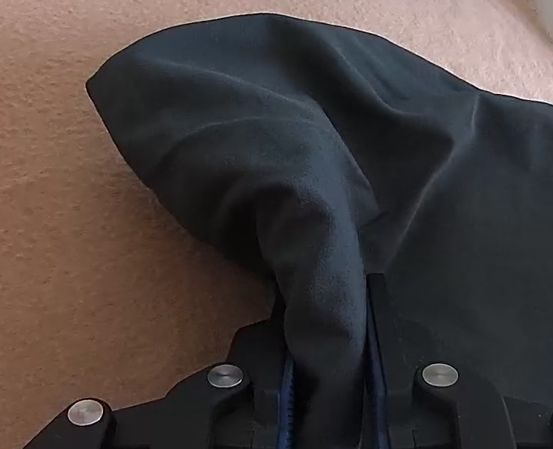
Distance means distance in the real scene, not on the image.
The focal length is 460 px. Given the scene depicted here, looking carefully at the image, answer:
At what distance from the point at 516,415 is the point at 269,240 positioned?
62mm

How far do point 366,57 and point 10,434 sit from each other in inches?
6.32

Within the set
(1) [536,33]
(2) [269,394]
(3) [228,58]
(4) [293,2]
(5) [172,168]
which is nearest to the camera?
(2) [269,394]

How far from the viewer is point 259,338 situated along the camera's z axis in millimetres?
96

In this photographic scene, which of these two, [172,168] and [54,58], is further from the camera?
[54,58]

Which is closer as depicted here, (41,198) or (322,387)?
(322,387)

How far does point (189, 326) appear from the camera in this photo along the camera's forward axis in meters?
0.129

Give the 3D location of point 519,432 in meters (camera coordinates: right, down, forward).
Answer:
(0.040, 0.037, 0.065)

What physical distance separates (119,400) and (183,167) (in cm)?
6.4

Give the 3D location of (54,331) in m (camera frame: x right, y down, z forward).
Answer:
(-0.060, 0.030, 0.112)

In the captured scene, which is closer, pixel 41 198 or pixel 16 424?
pixel 16 424

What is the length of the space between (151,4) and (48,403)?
0.167 m

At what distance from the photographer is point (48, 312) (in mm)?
114

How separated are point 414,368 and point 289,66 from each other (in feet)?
0.327

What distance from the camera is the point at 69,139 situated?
0.456ft

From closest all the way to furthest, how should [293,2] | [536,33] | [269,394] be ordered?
[269,394]
[293,2]
[536,33]

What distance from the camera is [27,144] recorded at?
0.133 meters

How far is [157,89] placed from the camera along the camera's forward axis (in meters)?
0.112

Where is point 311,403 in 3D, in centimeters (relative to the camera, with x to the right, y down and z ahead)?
(0.7, 3.8, 9.2)

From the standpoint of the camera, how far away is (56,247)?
123mm

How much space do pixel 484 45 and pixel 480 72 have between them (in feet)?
0.145

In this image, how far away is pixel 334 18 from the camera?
0.235m

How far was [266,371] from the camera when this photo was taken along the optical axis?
0.085m
